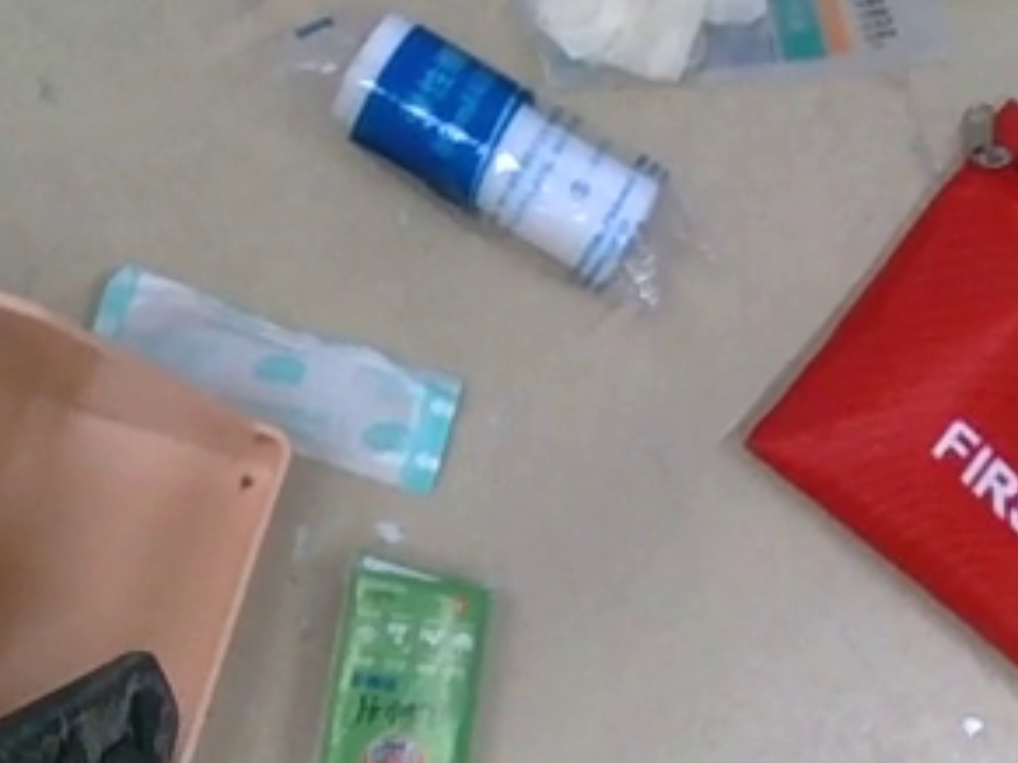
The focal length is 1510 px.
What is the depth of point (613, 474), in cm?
39.3
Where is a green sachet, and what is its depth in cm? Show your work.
Location: (404, 687)
Endpoints: (333, 683), (478, 703)
Size in the image = sqrt((478 - 333)^2 + (703 - 683)^2) = 146 px
Actual size: about 3.4 cm
Depth = focal length * actual size / size in the image = 1510 * 3.4 / 146 = 35.2 cm
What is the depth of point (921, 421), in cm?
40.2
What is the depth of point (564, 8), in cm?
39.9
